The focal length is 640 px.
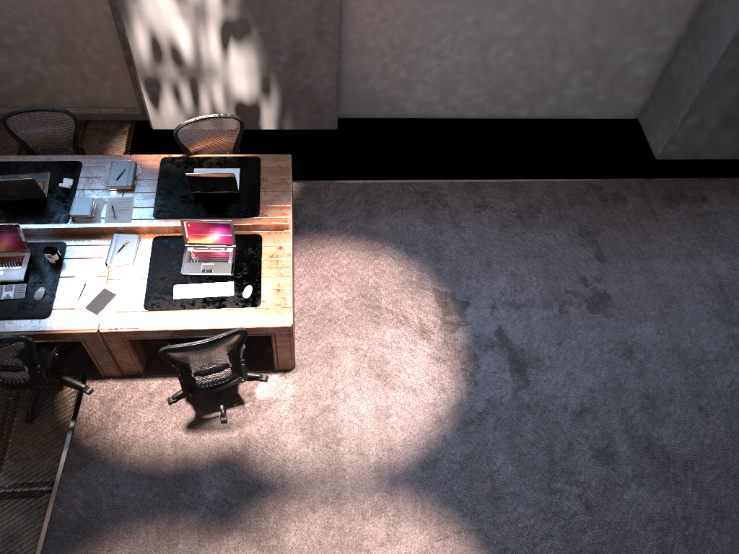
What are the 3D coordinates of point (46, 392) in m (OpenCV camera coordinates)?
(-2.54, 0.90, 5.03)

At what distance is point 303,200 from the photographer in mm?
6305

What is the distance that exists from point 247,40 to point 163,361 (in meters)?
2.93

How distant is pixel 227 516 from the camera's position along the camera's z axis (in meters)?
4.60

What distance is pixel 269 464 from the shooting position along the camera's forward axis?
4.82m

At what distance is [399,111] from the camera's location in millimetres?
7015

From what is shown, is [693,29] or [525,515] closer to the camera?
[525,515]

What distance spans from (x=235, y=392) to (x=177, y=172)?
1.91 meters

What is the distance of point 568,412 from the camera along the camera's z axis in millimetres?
5232

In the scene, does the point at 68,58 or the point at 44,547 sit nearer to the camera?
the point at 44,547

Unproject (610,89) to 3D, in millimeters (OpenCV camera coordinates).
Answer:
(2624, -2042, 6978)

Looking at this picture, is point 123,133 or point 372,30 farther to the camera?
point 123,133

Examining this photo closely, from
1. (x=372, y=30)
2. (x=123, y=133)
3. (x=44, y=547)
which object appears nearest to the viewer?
(x=44, y=547)

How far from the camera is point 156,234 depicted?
5.04m

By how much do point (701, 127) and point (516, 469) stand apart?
13.7ft

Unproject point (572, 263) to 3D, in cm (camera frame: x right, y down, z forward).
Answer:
(194, -13, 610)

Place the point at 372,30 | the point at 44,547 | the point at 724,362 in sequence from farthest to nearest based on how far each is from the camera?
the point at 372,30 → the point at 724,362 → the point at 44,547

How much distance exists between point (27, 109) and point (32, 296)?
1.68 metres

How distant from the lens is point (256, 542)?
4514 mm

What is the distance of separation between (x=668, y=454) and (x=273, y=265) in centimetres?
346

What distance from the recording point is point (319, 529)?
4.59 m

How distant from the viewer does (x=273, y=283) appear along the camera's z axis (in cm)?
487

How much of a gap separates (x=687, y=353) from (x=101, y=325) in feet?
15.9
